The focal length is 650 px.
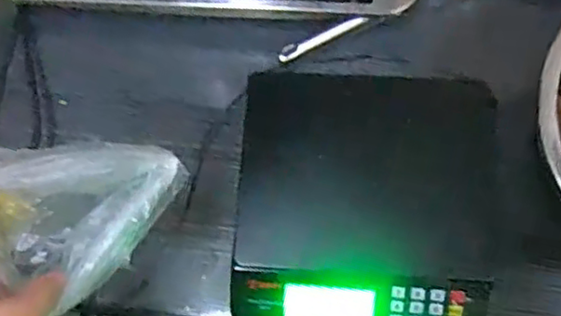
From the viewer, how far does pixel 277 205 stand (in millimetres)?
577

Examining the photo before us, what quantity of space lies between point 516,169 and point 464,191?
0.049 m

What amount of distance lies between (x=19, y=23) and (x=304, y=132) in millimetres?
311

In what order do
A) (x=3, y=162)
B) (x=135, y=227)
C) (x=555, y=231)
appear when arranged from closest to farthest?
(x=3, y=162) < (x=135, y=227) < (x=555, y=231)

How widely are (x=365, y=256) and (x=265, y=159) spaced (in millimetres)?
125

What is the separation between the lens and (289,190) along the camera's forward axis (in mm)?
582

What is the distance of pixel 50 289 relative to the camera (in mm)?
384

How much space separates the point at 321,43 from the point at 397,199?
0.173 meters

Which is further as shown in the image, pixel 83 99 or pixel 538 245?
pixel 83 99

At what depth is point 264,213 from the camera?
0.571m

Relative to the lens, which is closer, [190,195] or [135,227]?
[135,227]

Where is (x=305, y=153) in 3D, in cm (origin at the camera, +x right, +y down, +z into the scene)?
(2.2, -0.4, 58.8)

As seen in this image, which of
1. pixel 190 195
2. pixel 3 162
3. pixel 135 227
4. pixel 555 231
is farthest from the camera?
pixel 190 195

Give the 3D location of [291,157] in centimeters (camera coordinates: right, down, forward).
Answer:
(1.0, -0.1, 58.4)

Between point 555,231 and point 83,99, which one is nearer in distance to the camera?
point 555,231

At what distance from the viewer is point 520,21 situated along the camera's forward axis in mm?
714

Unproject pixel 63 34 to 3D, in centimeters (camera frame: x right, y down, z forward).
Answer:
(-21.9, -12.4, 65.7)

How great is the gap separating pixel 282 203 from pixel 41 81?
0.907 ft

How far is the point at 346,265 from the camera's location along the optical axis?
22.62 inches

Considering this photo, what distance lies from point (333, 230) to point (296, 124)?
0.333 feet

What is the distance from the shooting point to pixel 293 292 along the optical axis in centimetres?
55.5

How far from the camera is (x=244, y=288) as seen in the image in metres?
0.552

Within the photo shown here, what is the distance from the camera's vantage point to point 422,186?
1.938 feet
